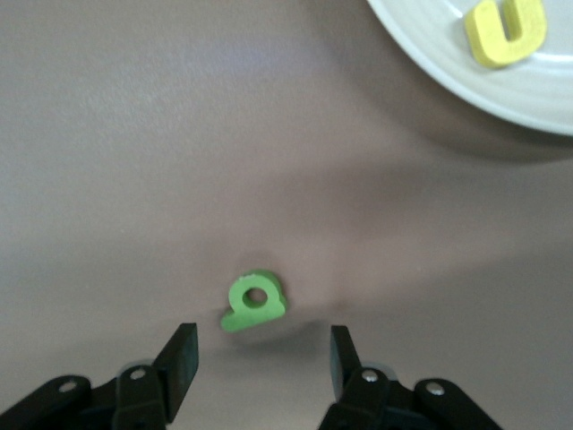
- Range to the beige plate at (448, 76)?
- Somewhere near 11.4 cm.
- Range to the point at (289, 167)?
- Somewhere near 15.2 cm.
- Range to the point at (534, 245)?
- Somewhere near 15.0 cm.
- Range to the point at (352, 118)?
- Somewhere near 14.5 cm.
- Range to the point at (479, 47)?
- Somewhere near 12.4 cm.
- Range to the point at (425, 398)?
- Somewhere near 10.1 cm.
